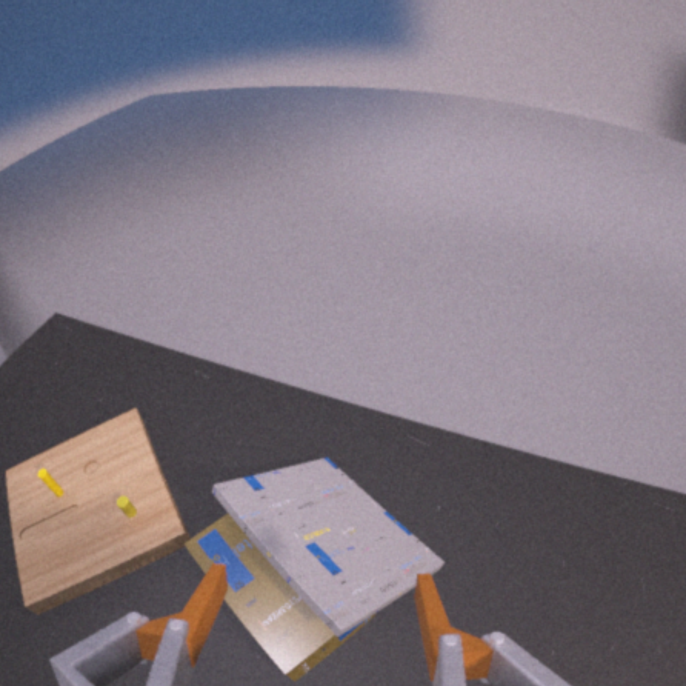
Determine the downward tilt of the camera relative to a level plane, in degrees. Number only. 42
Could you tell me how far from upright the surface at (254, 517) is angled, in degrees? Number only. 59
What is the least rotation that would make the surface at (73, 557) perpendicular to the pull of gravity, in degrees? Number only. 0
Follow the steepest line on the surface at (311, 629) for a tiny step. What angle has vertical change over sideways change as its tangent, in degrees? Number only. 0
